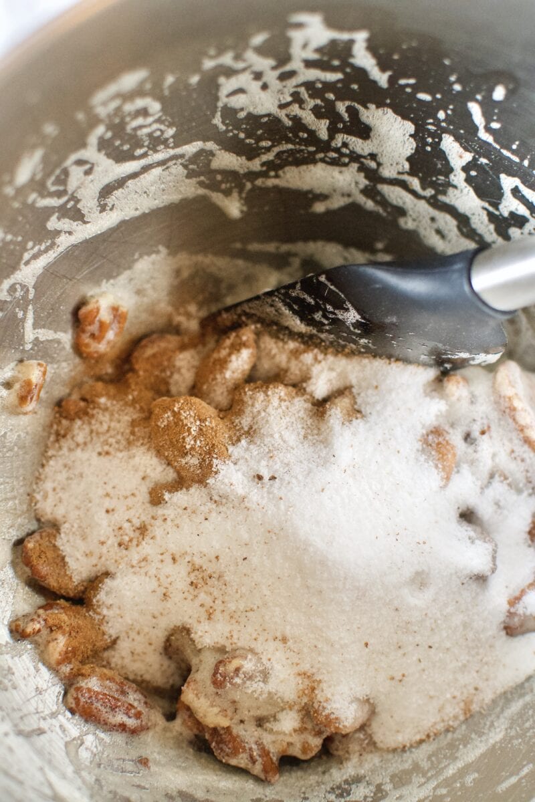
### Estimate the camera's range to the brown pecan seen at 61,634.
11.7 in

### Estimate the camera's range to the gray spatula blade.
11.9 in

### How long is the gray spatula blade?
3.5 in

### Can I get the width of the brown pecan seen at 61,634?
0.8 in

